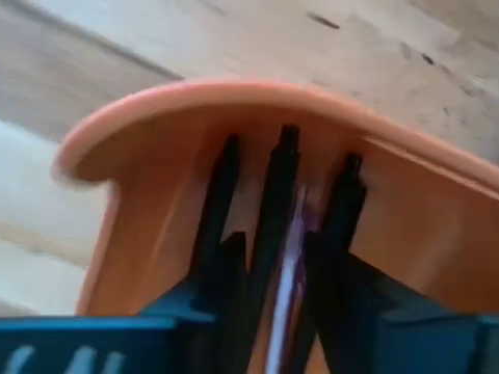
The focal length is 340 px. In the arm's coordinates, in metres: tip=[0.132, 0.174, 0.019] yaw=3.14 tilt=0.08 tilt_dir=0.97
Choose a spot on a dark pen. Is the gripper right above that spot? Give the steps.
Dark pen: pixel (286, 156)
Spot straight below the gripper: (277, 216)
Offset right in the image ≈ 0.003 m
Offset up in the image ≈ 0.022 m
Image right, in the arm's axes = (cos(yaw), sin(yaw)) = (cos(3.14), sin(3.14)) = (-1.000, 0.002)
Image up, in the arm's axes = (-sin(yaw), cos(yaw)) = (-0.002, -1.000)
Move = offset right · image right + offset up · image up = 0.003 · (-1.000, 0.002) + 0.022 · (-0.002, -1.000) = (-0.003, -0.022) m
Target = tip + move = (0.132, 0.174) + (-0.003, -0.022) = (0.129, 0.152) m
Distance to move = √((-0.003)² + (-0.022)²) = 0.022 m
Lined up (within 0.02 m)? 0.022 ≥ 0.02, so no
